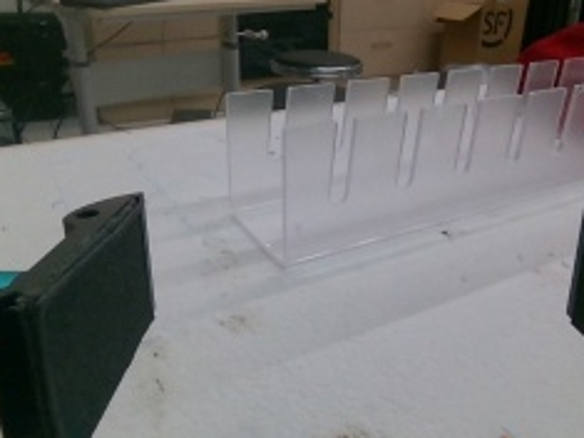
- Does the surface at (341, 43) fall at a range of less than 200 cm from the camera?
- no
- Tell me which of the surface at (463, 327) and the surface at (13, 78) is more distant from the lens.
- the surface at (13, 78)
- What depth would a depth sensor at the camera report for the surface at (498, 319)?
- 22.0 cm
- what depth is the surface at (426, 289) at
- 24.0 cm
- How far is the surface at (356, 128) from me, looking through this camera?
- 24.1 cm
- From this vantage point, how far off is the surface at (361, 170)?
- 25.3 cm
